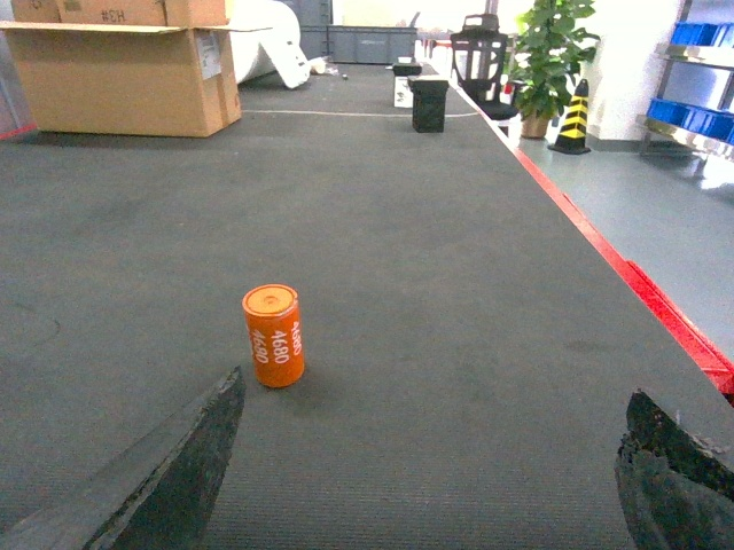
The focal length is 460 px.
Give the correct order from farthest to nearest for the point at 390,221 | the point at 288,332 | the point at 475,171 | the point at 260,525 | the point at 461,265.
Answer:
the point at 475,171
the point at 390,221
the point at 461,265
the point at 288,332
the point at 260,525

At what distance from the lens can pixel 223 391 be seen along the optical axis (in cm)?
9.2

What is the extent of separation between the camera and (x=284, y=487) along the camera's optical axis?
0.334 m

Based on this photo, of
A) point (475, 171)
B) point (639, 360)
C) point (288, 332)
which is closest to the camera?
point (288, 332)

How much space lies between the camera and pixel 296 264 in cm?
61.7

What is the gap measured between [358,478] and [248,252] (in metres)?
0.391

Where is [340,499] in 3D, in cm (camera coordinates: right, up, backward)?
(-2.5, -15.2, -32.8)

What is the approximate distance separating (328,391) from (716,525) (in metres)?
0.359

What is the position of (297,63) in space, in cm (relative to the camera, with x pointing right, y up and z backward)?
(-32.4, 94.0, -193.0)

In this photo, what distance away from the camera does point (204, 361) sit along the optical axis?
442 mm

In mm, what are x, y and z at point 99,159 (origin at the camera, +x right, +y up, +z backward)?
(-601, 277, -1000)

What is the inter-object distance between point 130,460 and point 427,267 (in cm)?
55.5

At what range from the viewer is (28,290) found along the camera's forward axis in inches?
21.38

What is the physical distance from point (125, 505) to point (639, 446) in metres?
0.091

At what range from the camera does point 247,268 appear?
1.970 ft

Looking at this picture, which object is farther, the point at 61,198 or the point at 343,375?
the point at 61,198

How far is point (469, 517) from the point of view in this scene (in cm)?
32.1

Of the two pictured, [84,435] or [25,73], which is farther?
[25,73]

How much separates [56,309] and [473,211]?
615 mm

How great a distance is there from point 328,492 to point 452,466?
9.4cm

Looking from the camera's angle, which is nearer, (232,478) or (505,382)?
(232,478)

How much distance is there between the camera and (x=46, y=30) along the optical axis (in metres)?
1.014

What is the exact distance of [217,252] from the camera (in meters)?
0.638
